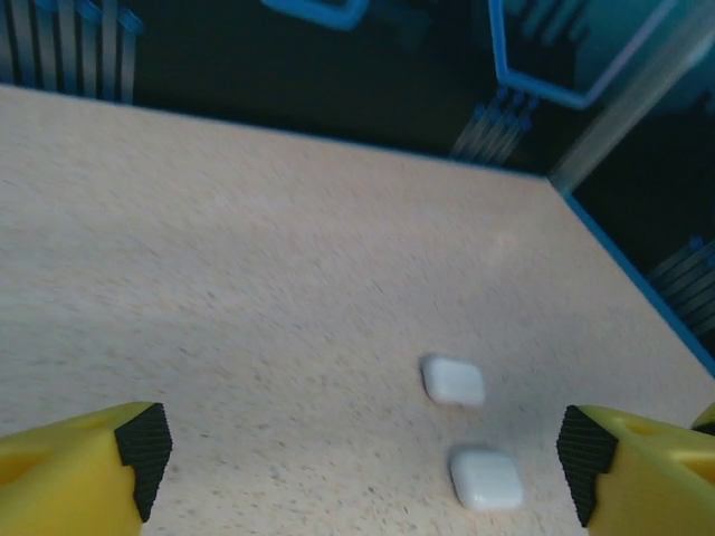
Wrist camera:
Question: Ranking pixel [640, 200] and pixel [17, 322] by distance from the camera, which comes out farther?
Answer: Pixel [640, 200].

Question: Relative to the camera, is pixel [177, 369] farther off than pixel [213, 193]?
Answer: No.

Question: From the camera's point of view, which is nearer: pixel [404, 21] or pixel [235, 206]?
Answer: Pixel [235, 206].

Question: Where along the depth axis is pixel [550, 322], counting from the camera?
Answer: Approximately 0.542 m.

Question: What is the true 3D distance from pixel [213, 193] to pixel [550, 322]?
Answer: Approximately 0.427 m.

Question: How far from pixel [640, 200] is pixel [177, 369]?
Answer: Approximately 0.799 m.

